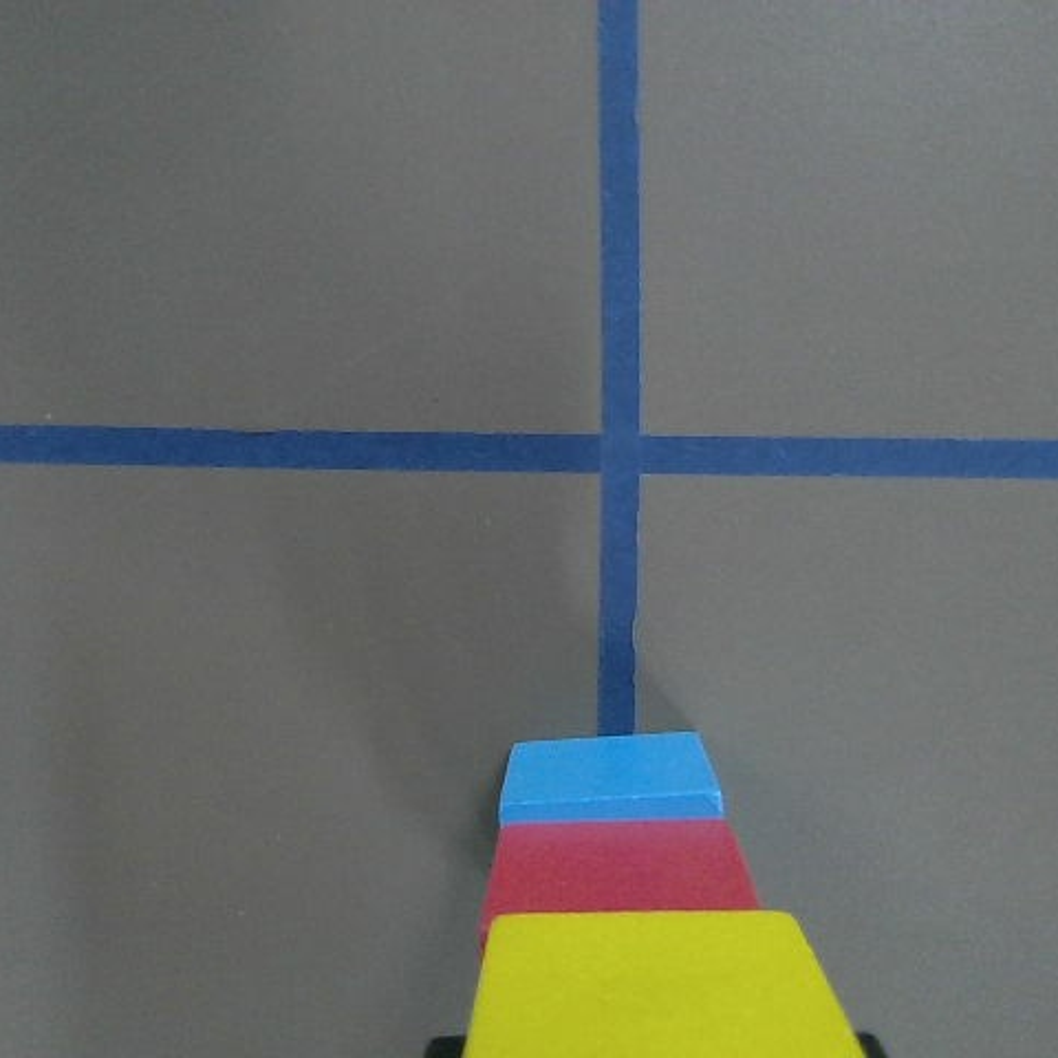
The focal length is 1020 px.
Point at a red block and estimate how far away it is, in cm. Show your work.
Pixel: (655, 865)
Edge pixels: (489, 886), (738, 851)
Apparent size = sqrt((738 - 489)^2 + (886 - 851)^2) = 251 px
Real size: about 4.9 cm
Depth = focal length * real size / apparent size = 1020 * 4.9 / 251 = 19.9 cm
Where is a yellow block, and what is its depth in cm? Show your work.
Pixel: (631, 981)
Edge pixels: (479, 984), (827, 984)
Apparent size = 827 - 479 = 348 px
Real size: about 4.9 cm
Depth = focal length * real size / apparent size = 1020 * 4.9 / 348 = 14.4 cm
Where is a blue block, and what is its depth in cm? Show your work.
Pixel: (620, 776)
Edge pixels: (506, 782), (715, 774)
Apparent size = sqrt((715 - 506)^2 + (782 - 774)^2) = 209 px
Real size: about 4.8 cm
Depth = focal length * real size / apparent size = 1020 * 4.8 / 209 = 23.4 cm
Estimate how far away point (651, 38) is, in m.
0.250
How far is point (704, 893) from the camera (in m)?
0.186
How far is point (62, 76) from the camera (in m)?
0.253
